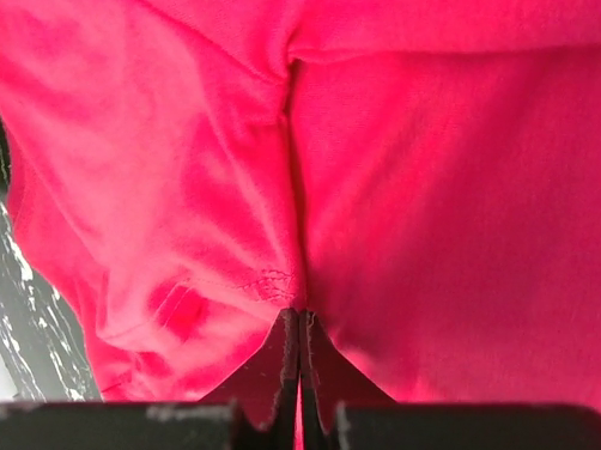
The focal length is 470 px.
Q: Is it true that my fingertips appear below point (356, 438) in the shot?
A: No.
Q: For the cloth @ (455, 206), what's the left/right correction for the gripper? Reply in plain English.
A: I'd say 35 millimetres to the right.
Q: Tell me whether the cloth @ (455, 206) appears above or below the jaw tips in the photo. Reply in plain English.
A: In the photo, the cloth @ (455, 206) is above the jaw tips.
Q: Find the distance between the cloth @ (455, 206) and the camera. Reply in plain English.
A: 104 millimetres.
